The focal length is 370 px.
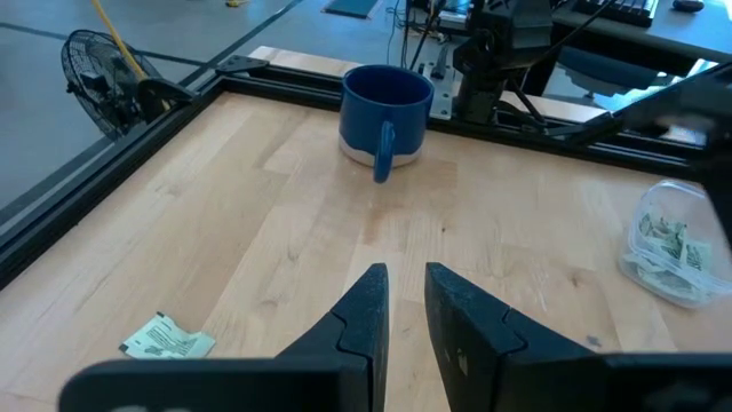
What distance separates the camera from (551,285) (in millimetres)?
340

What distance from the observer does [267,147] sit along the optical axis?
45.2 centimetres

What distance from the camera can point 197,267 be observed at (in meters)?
0.316

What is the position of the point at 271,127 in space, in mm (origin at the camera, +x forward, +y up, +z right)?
(483, 107, -127)

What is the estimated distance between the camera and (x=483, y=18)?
1.404 ft

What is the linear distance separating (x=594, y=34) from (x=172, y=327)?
3.201 ft

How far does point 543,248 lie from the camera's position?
373 millimetres

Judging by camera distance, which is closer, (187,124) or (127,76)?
(187,124)

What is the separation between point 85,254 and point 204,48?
9.466 feet

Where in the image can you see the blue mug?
(384, 105)

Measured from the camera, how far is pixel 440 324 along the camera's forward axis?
88mm

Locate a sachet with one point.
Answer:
(168, 337)

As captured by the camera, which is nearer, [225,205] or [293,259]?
[293,259]

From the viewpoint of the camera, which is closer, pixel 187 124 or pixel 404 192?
pixel 404 192

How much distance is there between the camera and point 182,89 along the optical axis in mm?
467

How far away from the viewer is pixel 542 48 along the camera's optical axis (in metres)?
0.430

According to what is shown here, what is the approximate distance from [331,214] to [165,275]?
6.21 inches

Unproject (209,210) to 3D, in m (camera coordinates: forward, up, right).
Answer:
(0.366, 0.000, -0.158)

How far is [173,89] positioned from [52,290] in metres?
0.281
